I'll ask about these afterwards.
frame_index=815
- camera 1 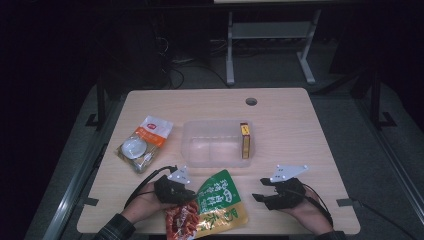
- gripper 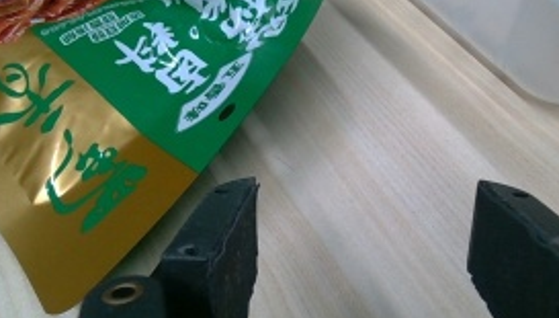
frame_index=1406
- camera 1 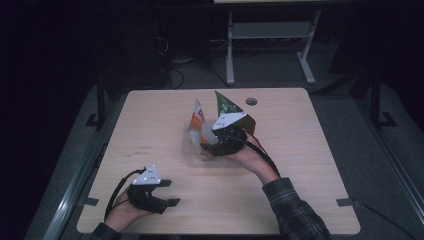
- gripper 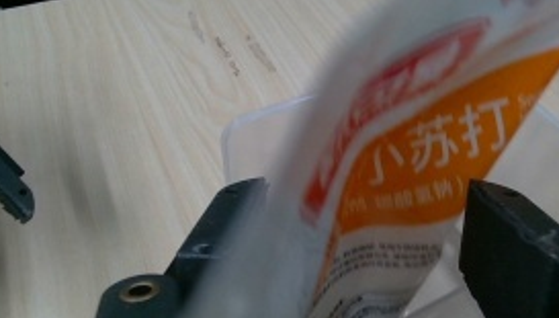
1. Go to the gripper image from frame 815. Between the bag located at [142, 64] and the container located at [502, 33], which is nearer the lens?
the container
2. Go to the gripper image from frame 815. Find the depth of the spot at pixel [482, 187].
9.1 cm
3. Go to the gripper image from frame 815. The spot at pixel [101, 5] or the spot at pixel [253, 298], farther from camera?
the spot at pixel [101, 5]
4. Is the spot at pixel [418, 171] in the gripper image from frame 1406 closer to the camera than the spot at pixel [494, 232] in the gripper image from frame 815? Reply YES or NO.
NO
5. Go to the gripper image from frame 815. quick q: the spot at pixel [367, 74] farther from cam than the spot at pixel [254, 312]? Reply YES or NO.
YES
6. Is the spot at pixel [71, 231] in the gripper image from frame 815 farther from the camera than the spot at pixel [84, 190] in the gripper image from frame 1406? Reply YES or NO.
NO
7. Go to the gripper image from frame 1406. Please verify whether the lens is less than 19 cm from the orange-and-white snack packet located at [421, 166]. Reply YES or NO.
YES
